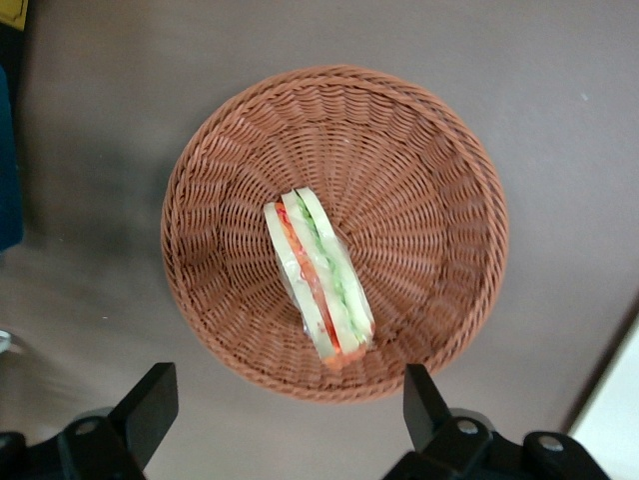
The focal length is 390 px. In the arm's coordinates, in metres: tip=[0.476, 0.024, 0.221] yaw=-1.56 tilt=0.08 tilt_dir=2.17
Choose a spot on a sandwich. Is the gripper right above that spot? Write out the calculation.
Sandwich: pixel (319, 285)
Going straight down, the gripper lands at: (317, 276)
Gap right in the image ≈ 0.002 m
Gap up in the image ≈ -0.006 m
Image right, in the arm's axes = (cos(yaw), sin(yaw)) = (cos(-1.56), sin(-1.56)) = (0.011, -1.000)
Image up, in the arm's axes = (-sin(yaw), cos(yaw)) = (1.000, 0.011)
Move = gap right × image right + gap up × image up = 0.002 × (0.011, -1.000) + (-0.006) × (1.000, 0.011) = (-0.006, -0.002) m
Target = tip + move = (0.476, 0.024) + (-0.006, -0.002) = (0.470, 0.022) m
Length of the move = √((-0.006)² + (-0.002)²) = 0.006 m
Lined up (within 0.02 m)? 0.006 < 0.02, so yes
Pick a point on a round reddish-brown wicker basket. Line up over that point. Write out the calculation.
Round reddish-brown wicker basket: pixel (419, 169)
Going straight down, the gripper lands at: (317, 276)
Gap right in the image ≈ 0.087 m
Gap up in the image ≈ 0.078 m
Image right, in the arm's axes = (cos(yaw), sin(yaw)) = (cos(-1.56), sin(-1.56)) = (0.011, -1.000)
Image up, in the arm's axes = (-sin(yaw), cos(yaw)) = (1.000, 0.011)
Move = gap right × image right + gap up × image up = 0.087 × (0.011, -1.000) + 0.078 × (1.000, 0.011) = (0.079, -0.086) m
Target = tip + move = (0.476, 0.024) + (0.079, -0.086) = (0.555, -0.062) m
Length of the move = √(0.079² + (-0.086)²) = 0.117 m
Lined up already (within 0.02 m)? 0.117 ≥ 0.02, so no
